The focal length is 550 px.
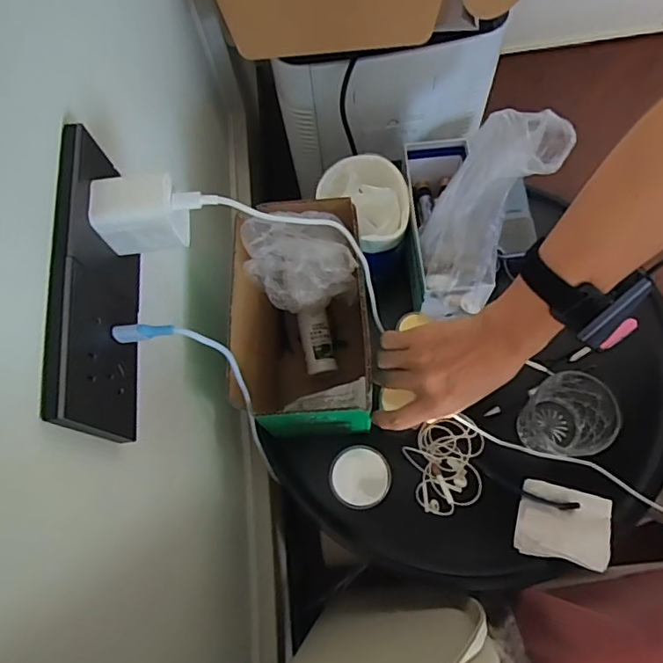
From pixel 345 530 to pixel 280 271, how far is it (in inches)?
11.26

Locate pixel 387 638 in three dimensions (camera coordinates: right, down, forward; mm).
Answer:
(50, 275, 488)

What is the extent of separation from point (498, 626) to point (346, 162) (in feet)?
1.744

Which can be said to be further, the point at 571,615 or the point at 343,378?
the point at 343,378

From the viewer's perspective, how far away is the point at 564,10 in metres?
1.308

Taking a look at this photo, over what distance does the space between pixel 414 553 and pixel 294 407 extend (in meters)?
0.203

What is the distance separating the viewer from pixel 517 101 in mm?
1368

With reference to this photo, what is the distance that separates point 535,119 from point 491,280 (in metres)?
0.177

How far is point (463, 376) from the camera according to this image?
1.535 feet

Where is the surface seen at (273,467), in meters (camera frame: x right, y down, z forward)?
(-0.065, 0.153, 0.614)

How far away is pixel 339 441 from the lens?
2.099 ft

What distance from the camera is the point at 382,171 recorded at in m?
0.638

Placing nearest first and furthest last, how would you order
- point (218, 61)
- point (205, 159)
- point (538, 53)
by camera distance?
point (218, 61)
point (205, 159)
point (538, 53)

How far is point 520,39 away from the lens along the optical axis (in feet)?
4.463

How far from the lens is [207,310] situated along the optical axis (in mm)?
626

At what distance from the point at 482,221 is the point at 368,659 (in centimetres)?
40.7

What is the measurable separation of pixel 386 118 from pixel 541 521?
538 mm

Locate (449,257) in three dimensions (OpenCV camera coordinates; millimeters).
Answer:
(131, -82, 606)

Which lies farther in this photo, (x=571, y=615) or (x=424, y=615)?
(x=424, y=615)

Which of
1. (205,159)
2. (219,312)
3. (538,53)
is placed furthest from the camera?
(538,53)

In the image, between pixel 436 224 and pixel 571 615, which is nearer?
pixel 571 615

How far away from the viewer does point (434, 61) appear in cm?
65.6

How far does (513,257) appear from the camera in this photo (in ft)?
2.195
